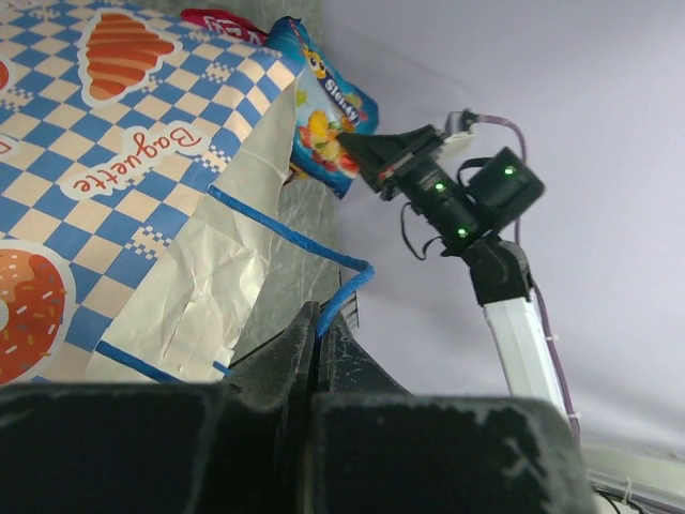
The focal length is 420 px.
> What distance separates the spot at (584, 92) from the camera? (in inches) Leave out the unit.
24.6
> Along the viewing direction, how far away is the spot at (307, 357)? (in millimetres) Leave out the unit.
95
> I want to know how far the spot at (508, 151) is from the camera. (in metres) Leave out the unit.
0.462
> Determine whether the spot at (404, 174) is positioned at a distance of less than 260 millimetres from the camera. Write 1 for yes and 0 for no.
0
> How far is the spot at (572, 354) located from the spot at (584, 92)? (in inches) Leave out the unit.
18.1
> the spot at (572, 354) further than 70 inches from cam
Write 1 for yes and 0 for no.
0
